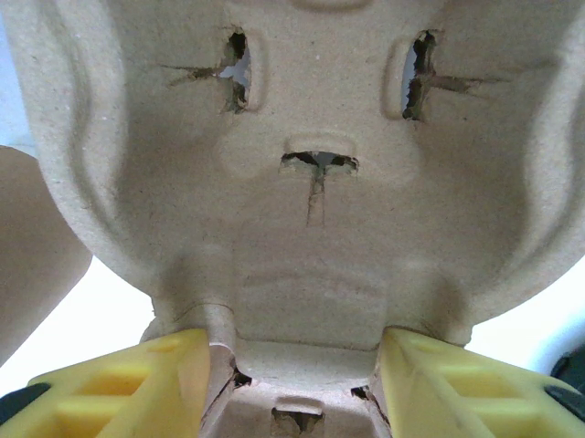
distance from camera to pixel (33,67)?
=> 62mm
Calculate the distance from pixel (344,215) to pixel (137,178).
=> 49mm
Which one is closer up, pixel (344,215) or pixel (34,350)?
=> pixel (344,215)
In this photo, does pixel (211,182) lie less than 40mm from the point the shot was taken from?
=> no
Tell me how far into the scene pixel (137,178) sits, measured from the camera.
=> 78mm
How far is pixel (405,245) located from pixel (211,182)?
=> 54mm
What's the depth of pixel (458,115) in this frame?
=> 81mm
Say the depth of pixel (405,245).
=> 86mm
